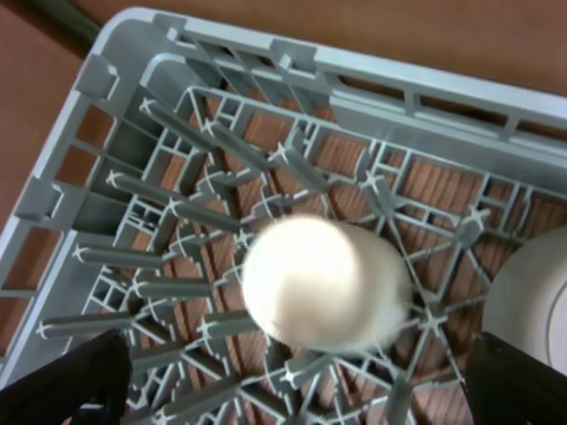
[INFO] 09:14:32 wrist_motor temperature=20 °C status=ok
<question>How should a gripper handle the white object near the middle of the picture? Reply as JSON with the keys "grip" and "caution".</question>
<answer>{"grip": "close gently around its sides", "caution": "avoid catching the nearby prongs and lift it clear before moving sideways"}</answer>
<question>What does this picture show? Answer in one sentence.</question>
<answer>A grey plastic dish rack with rows of prongs sits on a brown surface, holding white rounded items, with dark gripper tips showing at the bottom corners.</answer>
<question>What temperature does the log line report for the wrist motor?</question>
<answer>20 °C</answer>
<question>Estimate the real-world distance between the upturned white cup at (324, 287) and the point at (110, 169).</question>
<answer>Roughly 22.1 cm</answer>
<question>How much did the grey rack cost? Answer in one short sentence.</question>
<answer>The photo can't tell us its price.</answer>
<question>please estimate depth for the upturned white cup at (324, 287)</question>
<answer>Roughly 16.2 cm</answer>
